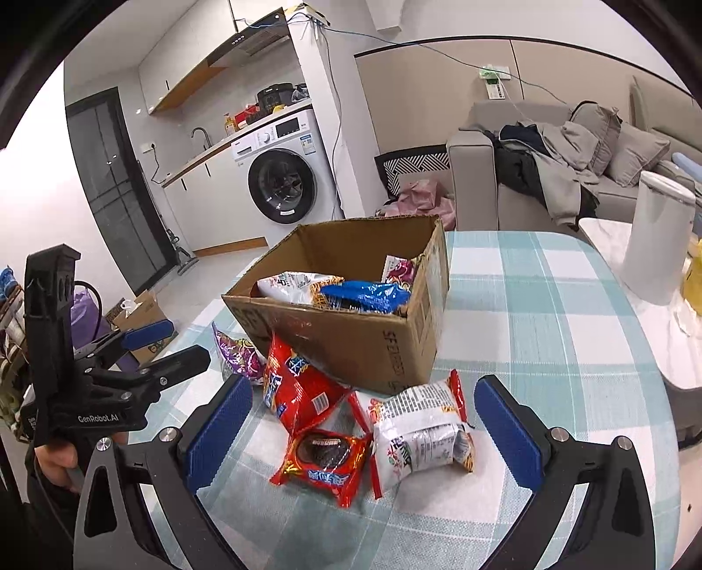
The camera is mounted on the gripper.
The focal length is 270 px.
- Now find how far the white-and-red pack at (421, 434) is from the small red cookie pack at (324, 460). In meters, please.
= 0.082
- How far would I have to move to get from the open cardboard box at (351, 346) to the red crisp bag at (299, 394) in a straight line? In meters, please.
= 0.063
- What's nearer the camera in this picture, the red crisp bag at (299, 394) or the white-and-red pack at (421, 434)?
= white-and-red pack
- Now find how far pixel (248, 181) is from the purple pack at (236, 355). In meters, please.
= 1.752
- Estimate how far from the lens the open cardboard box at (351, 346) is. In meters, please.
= 0.219
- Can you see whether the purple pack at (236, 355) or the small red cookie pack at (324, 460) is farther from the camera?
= purple pack
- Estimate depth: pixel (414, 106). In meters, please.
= 1.608
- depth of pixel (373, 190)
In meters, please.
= 1.753
